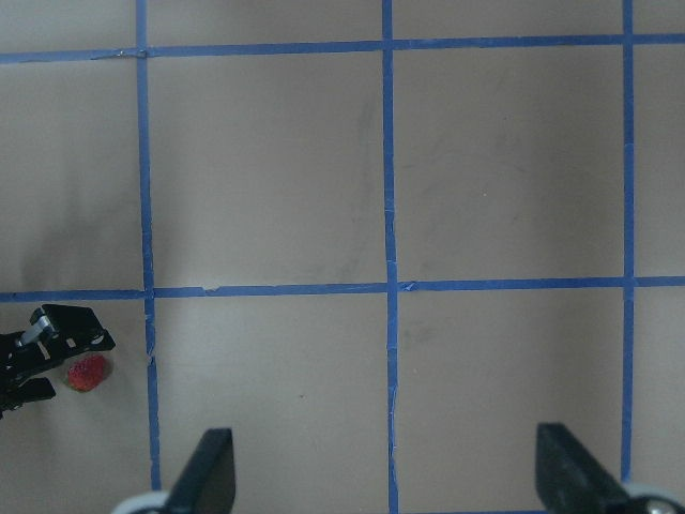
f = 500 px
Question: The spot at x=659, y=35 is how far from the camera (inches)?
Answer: Somewhere near 18.9 in.

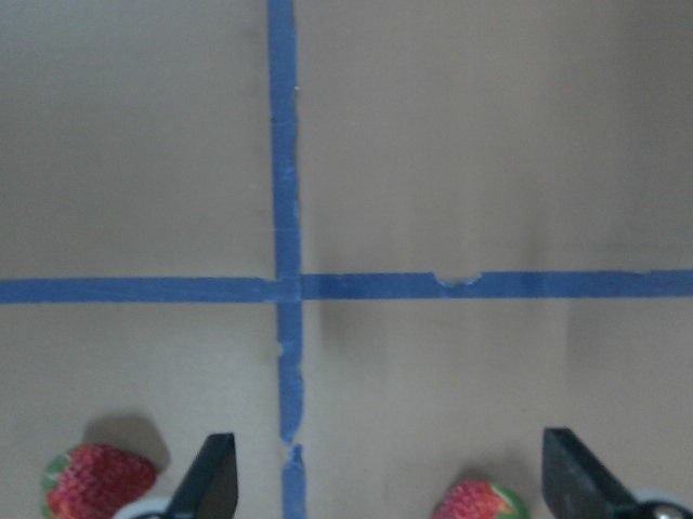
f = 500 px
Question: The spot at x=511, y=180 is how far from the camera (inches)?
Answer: Somewhere near 6.9 in.

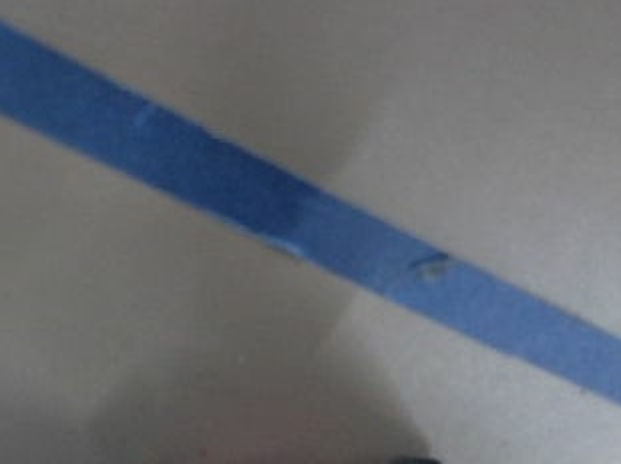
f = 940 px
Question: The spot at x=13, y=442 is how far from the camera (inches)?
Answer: Somewhere near 5.0 in.

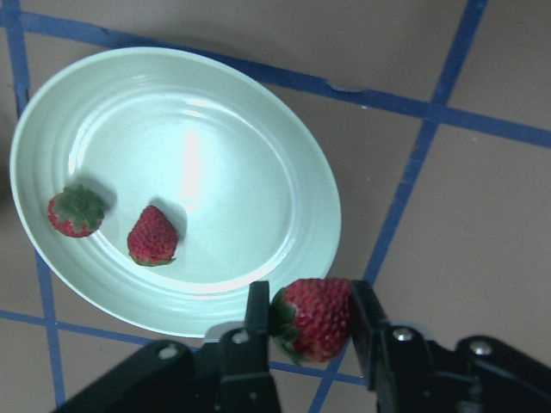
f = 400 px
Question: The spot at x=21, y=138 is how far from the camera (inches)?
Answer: Somewhere near 8.9 in.

